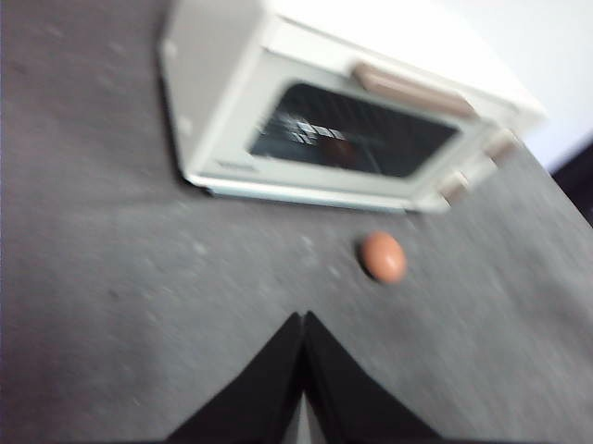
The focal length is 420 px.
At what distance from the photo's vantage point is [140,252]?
0.349m

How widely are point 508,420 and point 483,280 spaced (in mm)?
193

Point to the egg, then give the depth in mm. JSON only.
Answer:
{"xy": [384, 257], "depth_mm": 467}

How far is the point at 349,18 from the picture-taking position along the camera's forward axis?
331mm

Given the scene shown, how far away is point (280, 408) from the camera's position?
0.276 feet

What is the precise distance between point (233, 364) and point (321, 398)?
0.884 feet

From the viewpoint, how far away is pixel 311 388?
0.104 m

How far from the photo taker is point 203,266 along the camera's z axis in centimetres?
37.1

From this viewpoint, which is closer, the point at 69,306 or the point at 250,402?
the point at 250,402

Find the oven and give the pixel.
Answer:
[343, 110]

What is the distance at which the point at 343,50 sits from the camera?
1.030ft

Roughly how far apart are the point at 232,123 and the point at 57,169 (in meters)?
0.154

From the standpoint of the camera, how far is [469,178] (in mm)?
532

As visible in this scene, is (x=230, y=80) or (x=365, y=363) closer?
(x=230, y=80)

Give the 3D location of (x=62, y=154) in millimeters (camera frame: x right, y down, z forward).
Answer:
(-210, -59, 369)

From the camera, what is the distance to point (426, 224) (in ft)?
1.983

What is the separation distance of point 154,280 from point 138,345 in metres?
0.055

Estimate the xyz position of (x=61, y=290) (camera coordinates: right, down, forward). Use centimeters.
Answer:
(-17.1, 4.9, 30.0)

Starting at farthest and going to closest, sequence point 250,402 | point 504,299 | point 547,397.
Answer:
point 504,299, point 547,397, point 250,402
